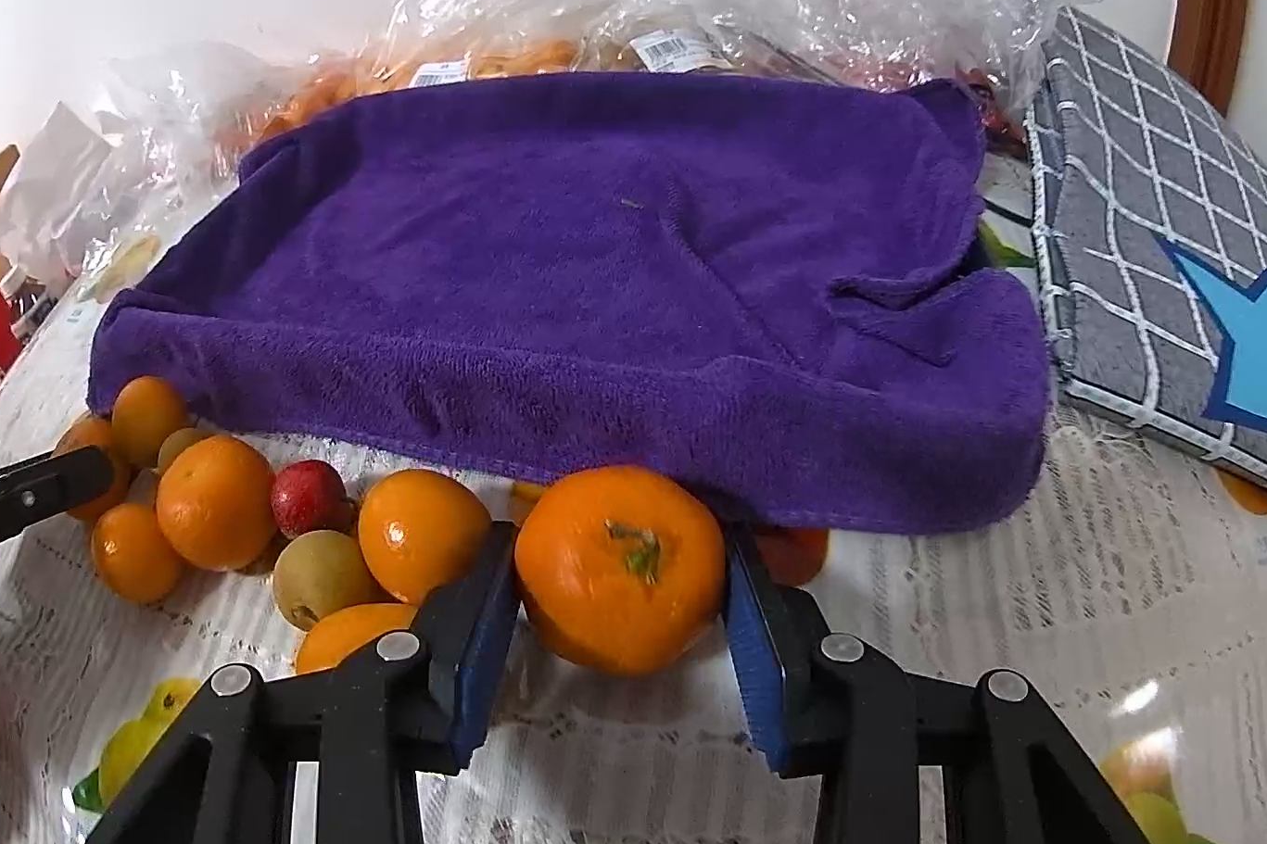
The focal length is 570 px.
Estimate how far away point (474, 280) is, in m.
0.205
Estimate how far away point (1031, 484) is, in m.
0.122
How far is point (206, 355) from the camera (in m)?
0.160
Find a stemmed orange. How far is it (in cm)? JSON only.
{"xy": [619, 569], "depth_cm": 9.7}
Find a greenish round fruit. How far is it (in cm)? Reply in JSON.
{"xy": [320, 577], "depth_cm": 11.2}
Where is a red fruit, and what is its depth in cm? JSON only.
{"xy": [308, 497], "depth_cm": 13.1}
